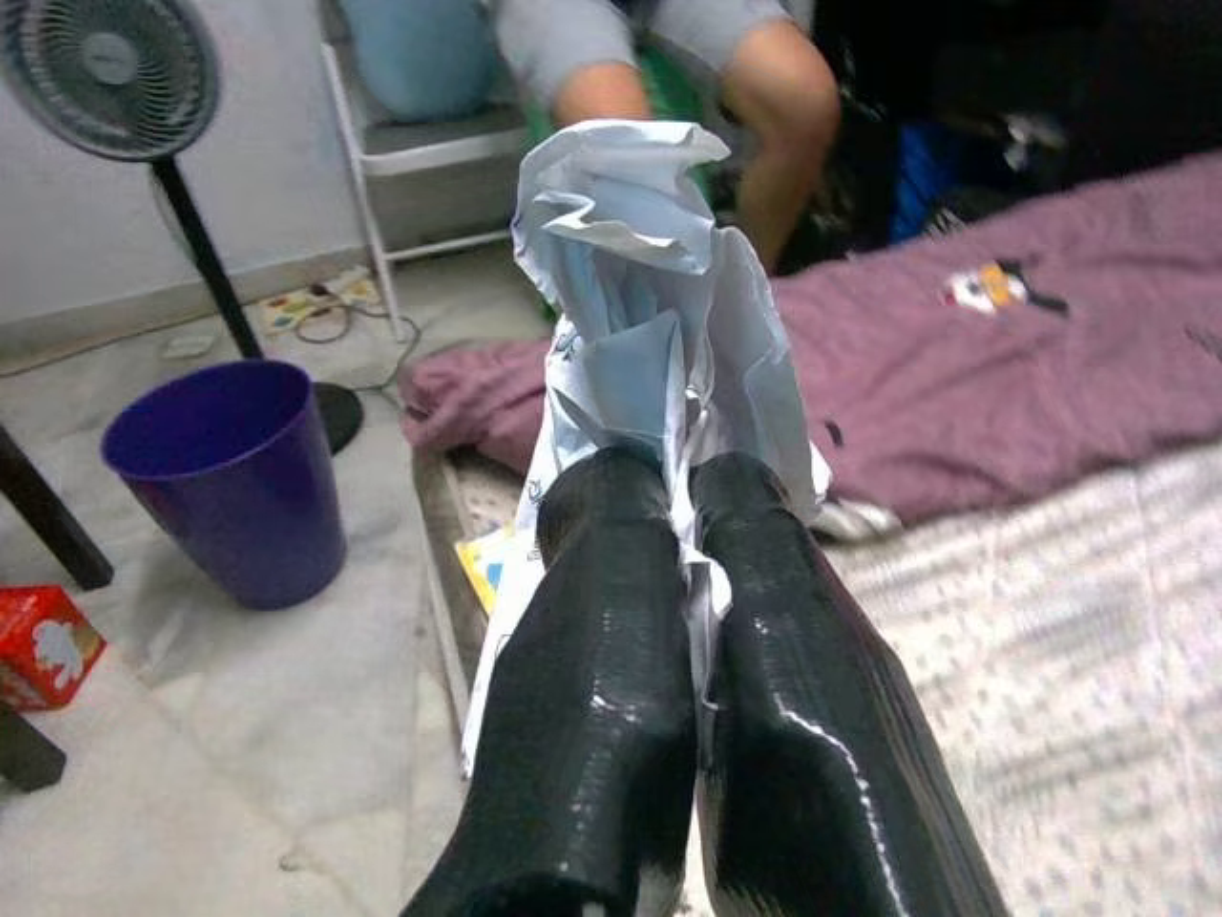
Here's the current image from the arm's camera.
1. What's the real length of the smooth purple plastic bin at pixel (249,469), longest dimension? Round it.
about 33 centimeters
